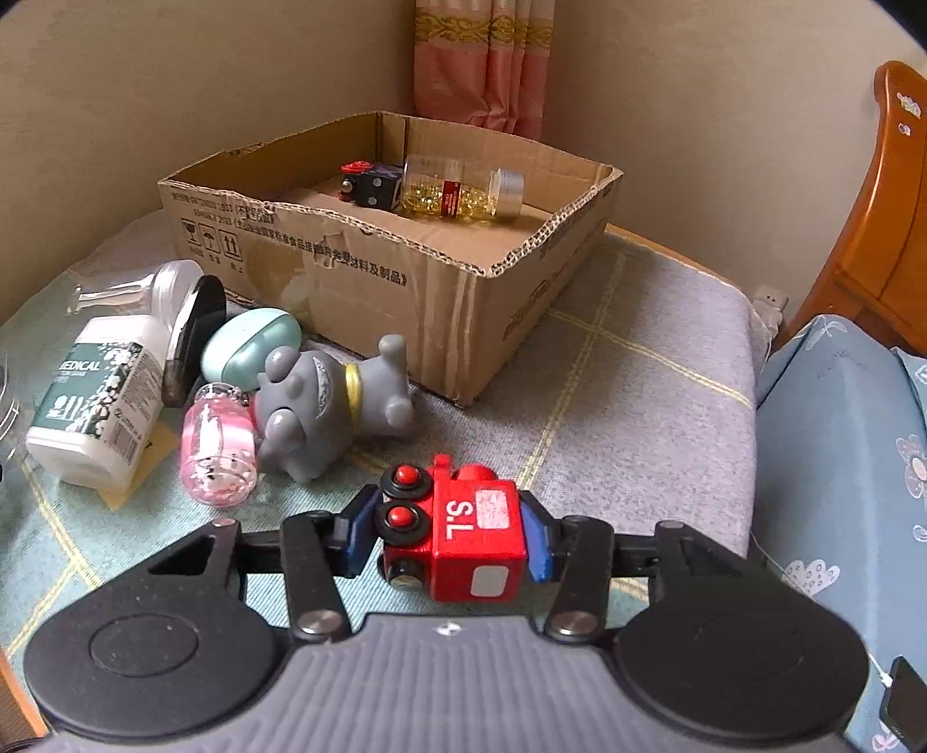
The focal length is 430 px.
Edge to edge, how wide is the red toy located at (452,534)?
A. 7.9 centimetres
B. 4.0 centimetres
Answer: B
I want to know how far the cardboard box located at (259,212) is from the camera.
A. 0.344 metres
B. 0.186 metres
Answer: B
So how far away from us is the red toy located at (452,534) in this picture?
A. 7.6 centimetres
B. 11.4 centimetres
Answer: B
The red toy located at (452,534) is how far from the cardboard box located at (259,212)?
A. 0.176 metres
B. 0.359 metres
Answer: A
